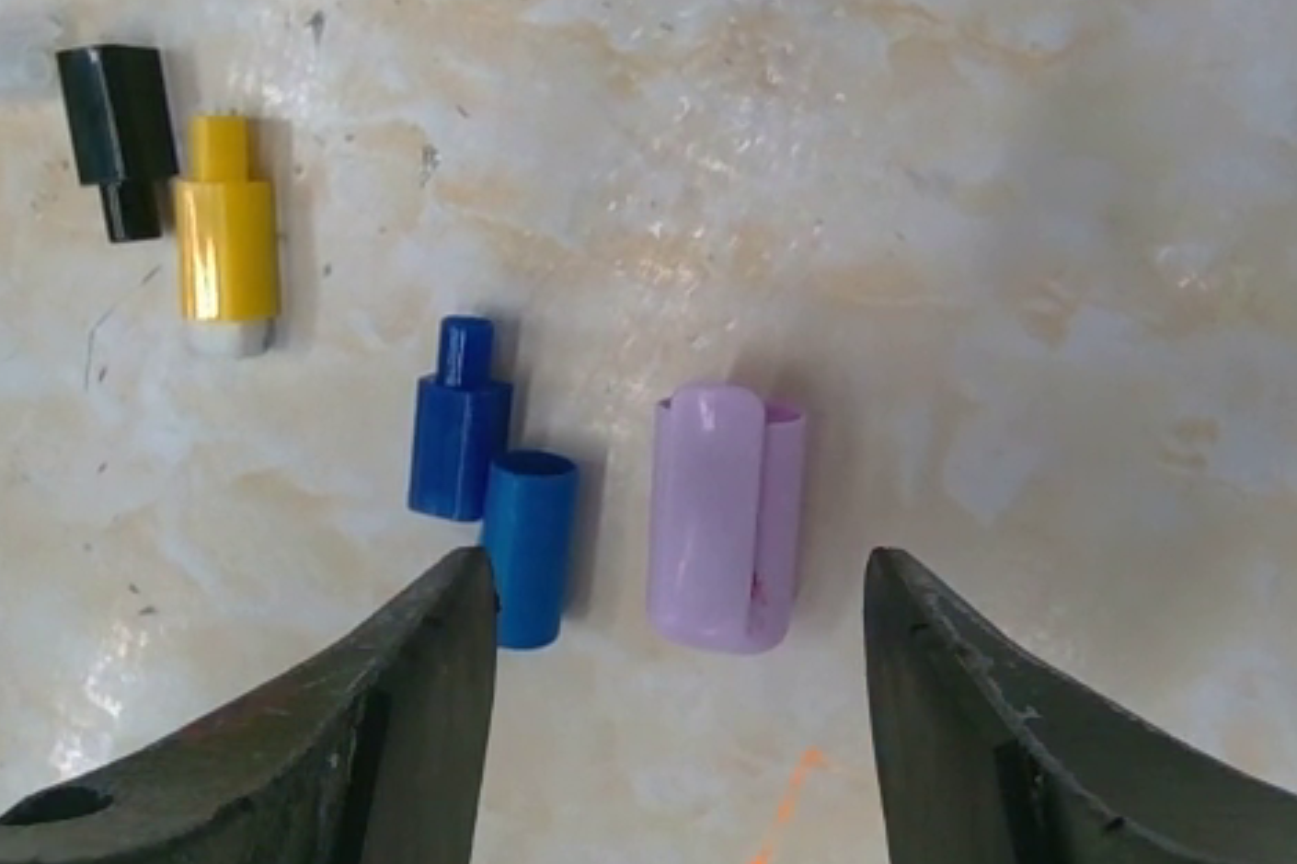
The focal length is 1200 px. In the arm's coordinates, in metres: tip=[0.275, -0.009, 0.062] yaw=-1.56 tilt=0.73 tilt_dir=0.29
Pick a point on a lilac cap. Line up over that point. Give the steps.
Lilac cap: pixel (732, 443)
Spot straight below the gripper: (741, 507)
Offset right in the picture ~ -0.002 m
Offset up in the picture ~ 0.010 m
Picture right, in the arm's axes = (cos(yaw), sin(yaw)) = (cos(-1.56), sin(-1.56)) = (0.011, -1.000)
Picture up, in the arm's axes = (-sin(yaw), cos(yaw)) = (1.000, 0.011)
Move = offset right * picture right + offset up * picture up = -0.002 * (0.011, -1.000) + 0.010 * (1.000, 0.011) = (0.010, 0.002) m
New position = tip + move = (0.275, -0.009) + (0.010, 0.002) = (0.285, -0.007) m
Distance to move = sqrt(0.010**2 + 0.002**2) = 0.010 m
Lined up before moving (within 0.02 m)? 0.010 < 0.02, so yes
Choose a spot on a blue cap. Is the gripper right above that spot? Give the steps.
Blue cap: pixel (464, 401)
Spot straight below the gripper: (741, 507)
Offset right in the picture ~ -0.048 m
Offset up in the picture ~ 0.014 m
Picture right, in the arm's axes = (cos(yaw), sin(yaw)) = (cos(-1.56), sin(-1.56)) = (0.011, -1.000)
Picture up, in the arm's axes = (-sin(yaw), cos(yaw)) = (1.000, 0.011)
Move = offset right * picture right + offset up * picture up = -0.048 * (0.011, -1.000) + 0.014 * (1.000, 0.011) = (0.013, 0.048) m
New position = tip + move = (0.275, -0.009) + (0.013, 0.048) = (0.288, 0.039) m
Distance to move = sqrt(0.013**2 + 0.048**2) = 0.050 m
Lined up (within 0.02 m)? 0.050 >= 0.02, so no
